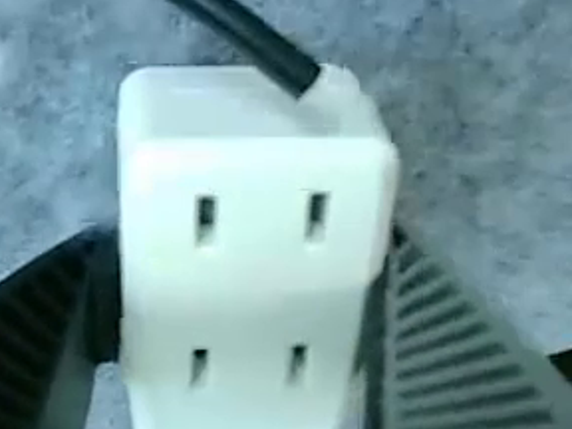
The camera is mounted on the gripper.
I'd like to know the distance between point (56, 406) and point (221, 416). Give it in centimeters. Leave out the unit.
2.7

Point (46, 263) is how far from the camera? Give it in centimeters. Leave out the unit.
11.3

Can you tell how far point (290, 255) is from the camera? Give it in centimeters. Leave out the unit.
10.7

